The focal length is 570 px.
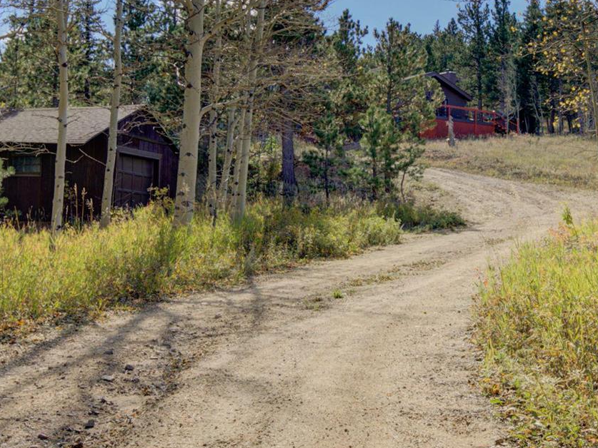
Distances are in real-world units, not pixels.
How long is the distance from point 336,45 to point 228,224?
41.4ft

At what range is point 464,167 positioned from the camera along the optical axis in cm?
3257

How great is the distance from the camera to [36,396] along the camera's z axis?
4.78 metres

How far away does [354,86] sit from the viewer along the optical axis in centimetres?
2132

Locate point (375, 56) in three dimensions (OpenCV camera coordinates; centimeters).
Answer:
(453, -984, 3278)

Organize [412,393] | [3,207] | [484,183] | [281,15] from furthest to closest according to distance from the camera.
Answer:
[484,183] > [3,207] > [281,15] > [412,393]

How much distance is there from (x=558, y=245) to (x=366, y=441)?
7.17m

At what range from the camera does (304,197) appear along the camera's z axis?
73.2 feet

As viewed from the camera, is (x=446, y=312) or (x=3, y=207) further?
(x=3, y=207)

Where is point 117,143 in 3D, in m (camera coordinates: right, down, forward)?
(-6.02, -2.82, 20.58)

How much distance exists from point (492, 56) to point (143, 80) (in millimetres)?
34034

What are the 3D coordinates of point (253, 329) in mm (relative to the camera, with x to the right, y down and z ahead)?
(-466, 1172, 6733)

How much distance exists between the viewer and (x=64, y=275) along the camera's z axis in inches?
297

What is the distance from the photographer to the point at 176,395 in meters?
4.87

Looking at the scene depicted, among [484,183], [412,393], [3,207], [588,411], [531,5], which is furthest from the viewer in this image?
[484,183]

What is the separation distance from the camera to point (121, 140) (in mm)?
20564

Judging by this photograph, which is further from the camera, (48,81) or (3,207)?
(48,81)

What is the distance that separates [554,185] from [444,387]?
85.7 feet

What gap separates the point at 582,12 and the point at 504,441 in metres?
6.71

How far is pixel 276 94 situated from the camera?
48.7 feet

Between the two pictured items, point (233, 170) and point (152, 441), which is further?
point (233, 170)

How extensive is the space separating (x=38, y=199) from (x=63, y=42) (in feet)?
30.3

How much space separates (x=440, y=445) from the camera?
3767 mm
